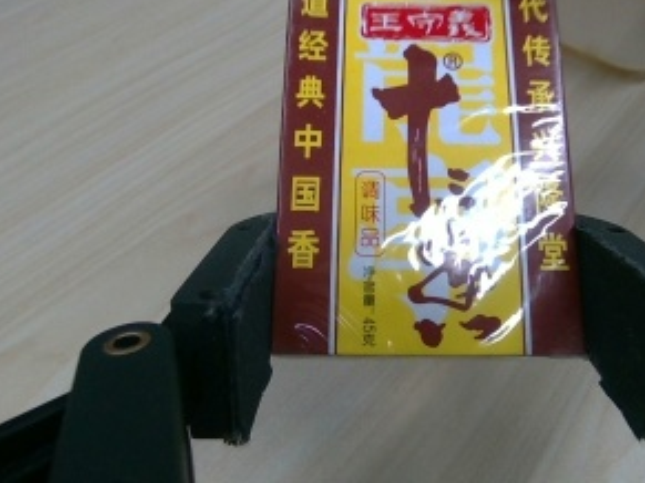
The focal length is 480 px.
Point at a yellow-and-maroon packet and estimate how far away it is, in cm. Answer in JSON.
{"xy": [428, 258], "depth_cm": 8.2}
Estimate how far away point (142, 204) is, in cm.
22.8
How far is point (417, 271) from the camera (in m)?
0.081
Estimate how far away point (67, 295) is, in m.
0.200
